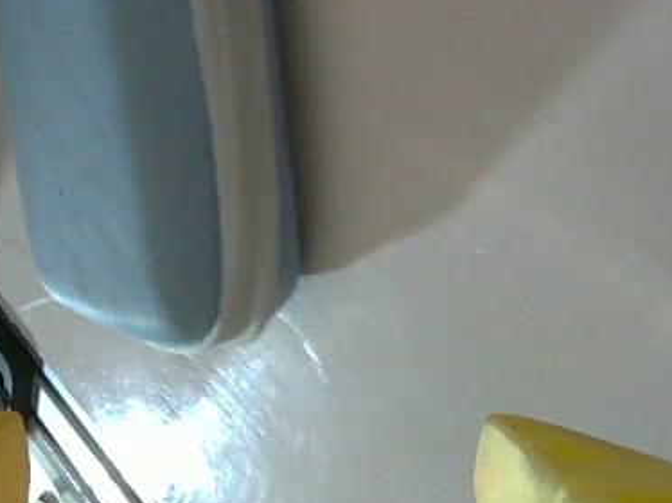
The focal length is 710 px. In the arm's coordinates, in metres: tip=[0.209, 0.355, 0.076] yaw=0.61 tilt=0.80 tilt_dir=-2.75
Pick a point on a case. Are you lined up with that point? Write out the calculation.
Case: at (103, 52)
Going straight down, the gripper lands at: (481, 301)
Offset right in the picture ≈ -0.069 m
Offset up in the picture ≈ 0.045 m
Picture right, in the arm's axes = (cos(yaw), sin(yaw)) = (cos(0.61), sin(0.61)) = (0.820, 0.573)
Picture up, in the arm's axes = (-sin(yaw), cos(yaw)) = (-0.573, 0.820)
Move = offset right * picture right + offset up * picture up = -0.069 * (0.820, 0.573) + 0.045 * (-0.573, 0.820) = (-0.082, -0.003) m
Target = tip + move = (0.209, 0.355) + (-0.082, -0.003) = (0.127, 0.352) m
Length of the move = sqrt((-0.082)^2 + (-0.003)^2) = 0.082 m
Lined up (within 0.02 m)? 0.082 >= 0.02, so no
